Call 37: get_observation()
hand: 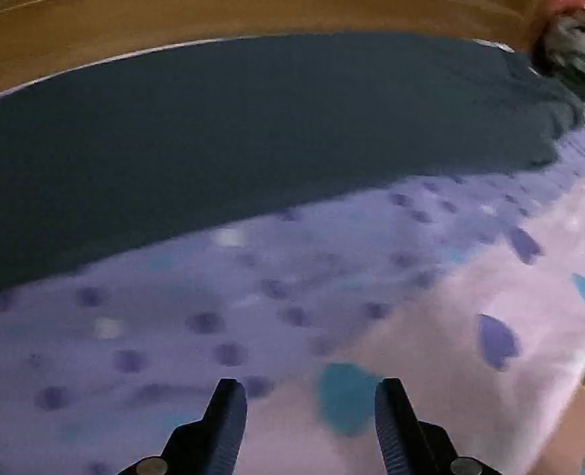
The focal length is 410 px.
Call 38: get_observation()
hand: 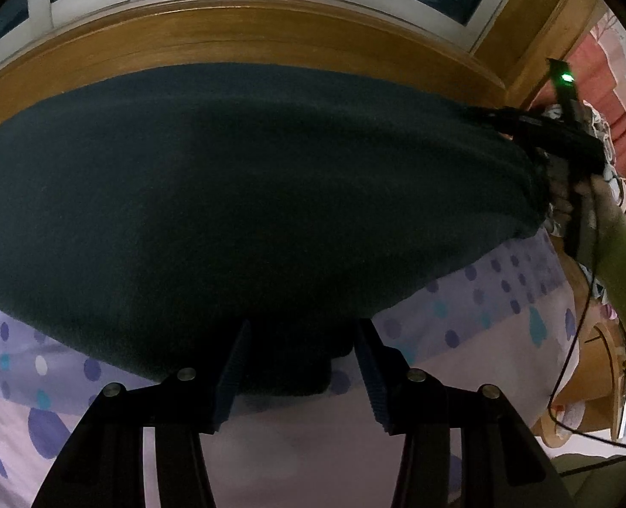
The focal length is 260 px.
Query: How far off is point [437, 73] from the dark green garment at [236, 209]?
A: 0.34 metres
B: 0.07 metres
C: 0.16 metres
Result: A
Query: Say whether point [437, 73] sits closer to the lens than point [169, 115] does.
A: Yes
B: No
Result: B
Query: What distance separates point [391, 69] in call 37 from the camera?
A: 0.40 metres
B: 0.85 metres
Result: A
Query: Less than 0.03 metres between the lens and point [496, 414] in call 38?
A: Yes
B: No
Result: B
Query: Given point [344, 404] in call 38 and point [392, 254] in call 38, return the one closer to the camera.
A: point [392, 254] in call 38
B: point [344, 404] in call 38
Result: B
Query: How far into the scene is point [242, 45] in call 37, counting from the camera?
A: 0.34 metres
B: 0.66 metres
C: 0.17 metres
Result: A
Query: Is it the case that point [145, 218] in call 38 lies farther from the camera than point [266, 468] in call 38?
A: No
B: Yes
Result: B
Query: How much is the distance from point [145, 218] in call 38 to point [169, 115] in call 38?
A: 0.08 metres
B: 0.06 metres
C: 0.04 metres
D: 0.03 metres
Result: A
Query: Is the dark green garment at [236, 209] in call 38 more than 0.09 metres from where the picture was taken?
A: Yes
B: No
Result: A
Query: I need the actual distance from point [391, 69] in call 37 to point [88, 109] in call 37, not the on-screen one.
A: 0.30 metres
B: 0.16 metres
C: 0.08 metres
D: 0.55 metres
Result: A
